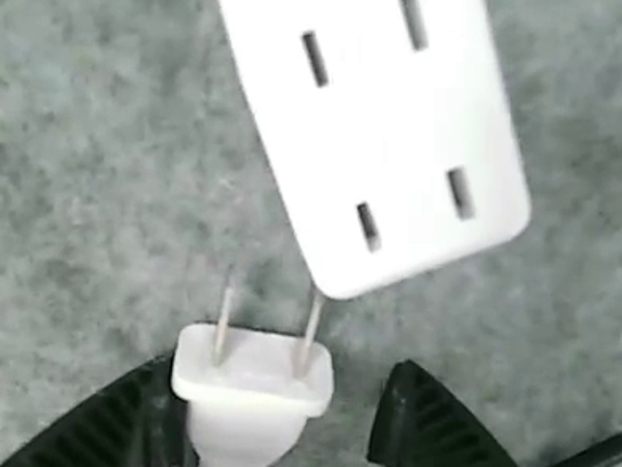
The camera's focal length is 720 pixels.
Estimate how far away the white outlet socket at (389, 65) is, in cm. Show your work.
Real size ~ 3.0 cm
Edge pixels: (250, 105), (492, 37)
Size in pixels = sqrt((492 - 250)**2 + (105 - 37)**2) = 251 px
Distance from the camera = focal length * real size / size in pixels = 720 * 3.0 / 251 = 8.6 cm
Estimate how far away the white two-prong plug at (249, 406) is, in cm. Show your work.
Real size ~ 2.2 cm
Edge pixels: (189, 415), (330, 395)
Size in pixels = sqrt((330 - 189)**2 + (415 - 395)**2) = 142 px
Distance from the camera = focal length * real size / size in pixels = 720 * 2.2 / 142 = 11.2 cm
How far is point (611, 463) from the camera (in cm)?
13.0
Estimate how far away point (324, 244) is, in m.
0.093
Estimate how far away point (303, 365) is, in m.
0.112
